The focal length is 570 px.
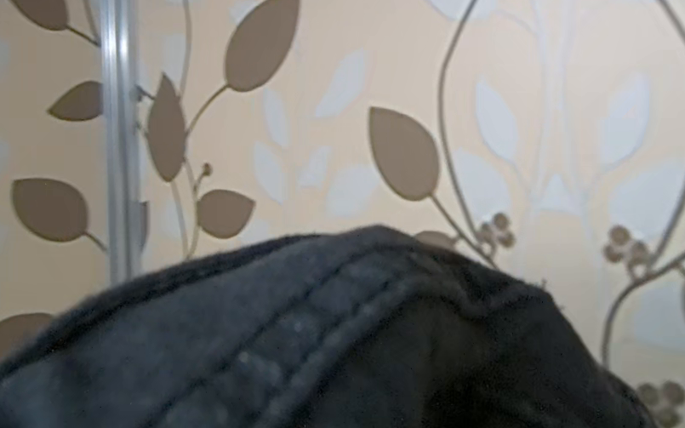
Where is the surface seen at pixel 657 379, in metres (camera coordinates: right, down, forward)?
(0.244, 0.115, 0.470)

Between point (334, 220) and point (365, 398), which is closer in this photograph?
point (365, 398)

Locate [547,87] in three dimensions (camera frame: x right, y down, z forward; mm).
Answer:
(176, -102, 475)

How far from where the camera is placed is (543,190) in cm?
49.5

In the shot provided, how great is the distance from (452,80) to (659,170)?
18.5cm

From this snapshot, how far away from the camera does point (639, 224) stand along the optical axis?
45.5cm

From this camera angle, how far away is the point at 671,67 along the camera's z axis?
419mm

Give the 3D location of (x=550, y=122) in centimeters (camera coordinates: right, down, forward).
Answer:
(17.8, -7.4, 48.0)

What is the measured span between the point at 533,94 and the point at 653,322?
19.0 cm

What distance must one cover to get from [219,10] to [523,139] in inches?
15.85

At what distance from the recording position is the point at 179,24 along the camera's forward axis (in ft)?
2.39

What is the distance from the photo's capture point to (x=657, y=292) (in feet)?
1.50

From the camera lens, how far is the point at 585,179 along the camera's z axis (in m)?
0.47

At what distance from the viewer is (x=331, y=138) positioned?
616mm

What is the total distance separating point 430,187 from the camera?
55.7cm

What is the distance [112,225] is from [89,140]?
0.387ft

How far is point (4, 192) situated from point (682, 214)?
72.6 cm

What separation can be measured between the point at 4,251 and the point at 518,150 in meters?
0.62

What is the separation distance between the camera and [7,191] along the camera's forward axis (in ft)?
2.35
